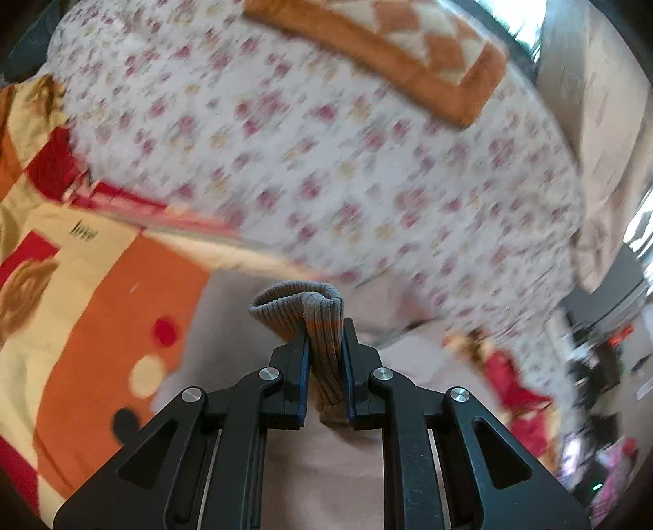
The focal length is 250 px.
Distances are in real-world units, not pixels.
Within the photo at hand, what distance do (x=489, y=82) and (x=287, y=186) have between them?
0.392 meters

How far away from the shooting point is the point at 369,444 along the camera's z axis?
0.569 ft

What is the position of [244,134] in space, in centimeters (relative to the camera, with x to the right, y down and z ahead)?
(-10.3, -17.3, 28.6)

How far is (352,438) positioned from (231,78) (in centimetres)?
44.3

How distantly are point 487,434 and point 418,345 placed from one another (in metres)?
0.253

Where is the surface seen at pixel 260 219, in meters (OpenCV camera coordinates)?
(-0.083, -0.062, 0.321)

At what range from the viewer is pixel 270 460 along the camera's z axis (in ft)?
0.488

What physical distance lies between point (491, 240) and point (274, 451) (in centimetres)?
49.7

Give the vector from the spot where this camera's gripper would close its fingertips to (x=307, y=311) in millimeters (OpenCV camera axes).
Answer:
(-6, -17, -33)

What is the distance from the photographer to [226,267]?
0.304m

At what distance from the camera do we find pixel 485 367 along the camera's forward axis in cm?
40.7

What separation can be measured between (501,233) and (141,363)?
60.9 cm

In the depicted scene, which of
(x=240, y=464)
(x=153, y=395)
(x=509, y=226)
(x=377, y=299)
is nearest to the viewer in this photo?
(x=240, y=464)

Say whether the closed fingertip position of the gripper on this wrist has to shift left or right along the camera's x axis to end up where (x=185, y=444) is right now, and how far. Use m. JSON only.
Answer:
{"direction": "left", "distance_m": 0.035}

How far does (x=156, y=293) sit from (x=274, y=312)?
7.47 inches

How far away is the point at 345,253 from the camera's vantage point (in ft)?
1.165

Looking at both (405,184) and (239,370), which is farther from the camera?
(405,184)

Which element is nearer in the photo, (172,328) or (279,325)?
(279,325)

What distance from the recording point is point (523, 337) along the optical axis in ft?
1.543

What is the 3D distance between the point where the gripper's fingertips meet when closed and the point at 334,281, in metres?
0.237

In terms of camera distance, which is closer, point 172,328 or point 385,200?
point 172,328

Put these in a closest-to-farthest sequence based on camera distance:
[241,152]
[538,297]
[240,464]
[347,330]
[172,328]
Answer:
1. [240,464]
2. [347,330]
3. [172,328]
4. [241,152]
5. [538,297]

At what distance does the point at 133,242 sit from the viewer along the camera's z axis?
0.807ft

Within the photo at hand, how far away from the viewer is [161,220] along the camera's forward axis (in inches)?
10.89

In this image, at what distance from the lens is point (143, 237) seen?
260mm

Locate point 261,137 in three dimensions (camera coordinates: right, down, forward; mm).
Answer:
(-81, -170, 291)

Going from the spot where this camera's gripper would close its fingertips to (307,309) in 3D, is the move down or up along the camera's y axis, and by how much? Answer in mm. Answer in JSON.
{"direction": "up", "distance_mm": 18}
